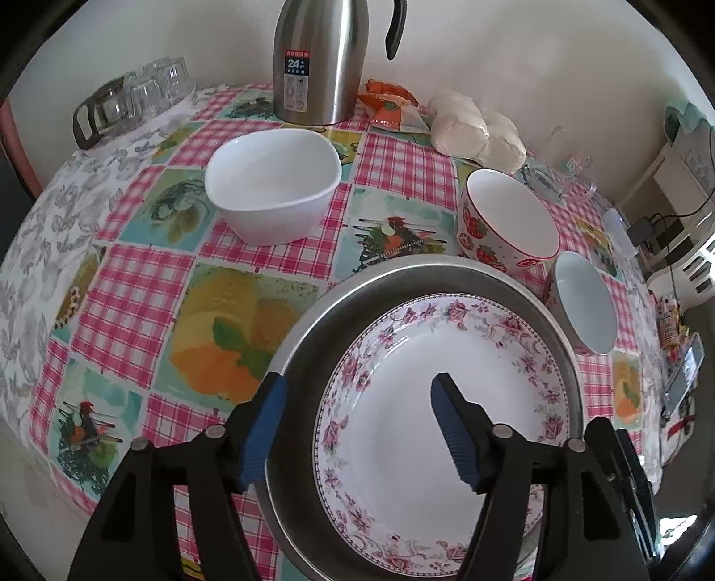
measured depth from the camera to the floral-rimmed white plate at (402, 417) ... 16 centimeters
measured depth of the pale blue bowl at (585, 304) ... 23 centimeters
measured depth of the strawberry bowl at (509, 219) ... 25 centimeters
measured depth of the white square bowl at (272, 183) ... 25 centimeters
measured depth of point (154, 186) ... 24 centimeters
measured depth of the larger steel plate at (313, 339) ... 14 centimeters
